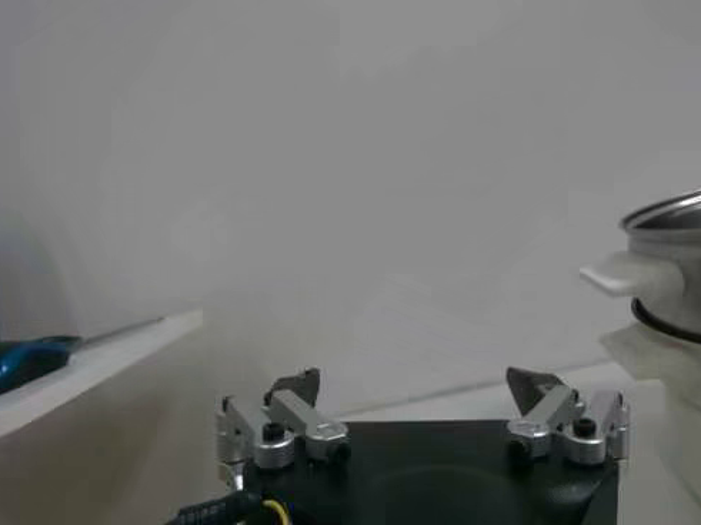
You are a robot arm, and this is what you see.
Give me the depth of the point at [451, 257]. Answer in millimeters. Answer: 643 mm
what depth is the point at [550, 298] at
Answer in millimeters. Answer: 626 mm
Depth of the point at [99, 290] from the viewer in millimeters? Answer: 742 mm
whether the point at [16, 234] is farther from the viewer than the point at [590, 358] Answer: yes
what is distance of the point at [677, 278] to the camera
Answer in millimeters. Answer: 276 mm
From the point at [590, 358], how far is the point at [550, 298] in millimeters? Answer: 101 mm
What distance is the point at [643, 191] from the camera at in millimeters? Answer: 590 mm
